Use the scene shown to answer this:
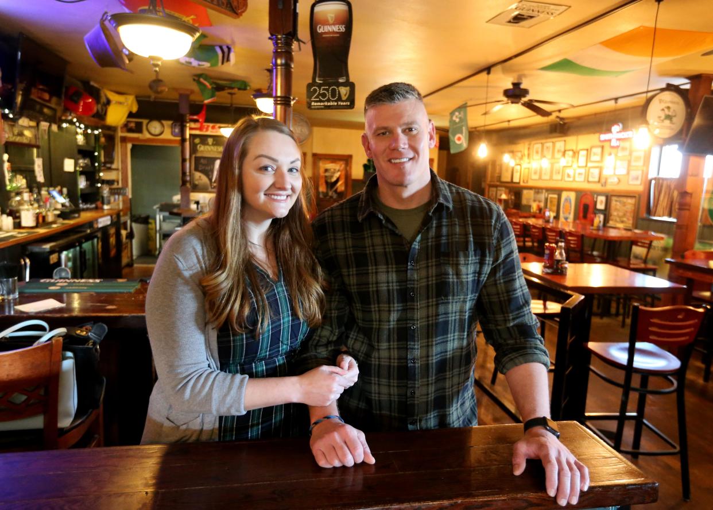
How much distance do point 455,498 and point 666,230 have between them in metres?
8.48

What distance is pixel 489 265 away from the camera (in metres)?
1.56

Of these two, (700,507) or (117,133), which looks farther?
(117,133)

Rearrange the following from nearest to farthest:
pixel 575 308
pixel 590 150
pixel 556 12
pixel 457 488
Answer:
pixel 457 488 < pixel 575 308 < pixel 556 12 < pixel 590 150

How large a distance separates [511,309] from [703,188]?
7.15 m

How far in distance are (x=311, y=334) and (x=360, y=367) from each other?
0.64 feet

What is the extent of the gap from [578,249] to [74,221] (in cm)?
706

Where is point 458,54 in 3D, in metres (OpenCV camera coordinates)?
(1.18, -2.29, 5.55)

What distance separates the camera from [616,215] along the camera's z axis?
9.09m

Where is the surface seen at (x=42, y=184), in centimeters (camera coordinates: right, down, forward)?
(-442, -99, 683)

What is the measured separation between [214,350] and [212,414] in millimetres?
178

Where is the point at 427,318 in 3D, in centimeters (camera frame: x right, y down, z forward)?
(22, 20, 152)

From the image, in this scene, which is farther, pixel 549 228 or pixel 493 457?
pixel 549 228

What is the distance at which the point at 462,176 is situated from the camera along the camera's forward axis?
1430cm

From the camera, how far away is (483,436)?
4.44 ft

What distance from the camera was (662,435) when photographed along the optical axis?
2.99 m

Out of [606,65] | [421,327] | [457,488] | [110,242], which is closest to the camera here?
[457,488]

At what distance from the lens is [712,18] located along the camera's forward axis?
403 centimetres

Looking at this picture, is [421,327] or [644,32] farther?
[644,32]

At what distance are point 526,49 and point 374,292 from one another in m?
4.67

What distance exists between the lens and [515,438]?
4.40 ft

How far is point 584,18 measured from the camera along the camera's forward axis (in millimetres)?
4199

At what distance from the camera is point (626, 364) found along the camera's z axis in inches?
112
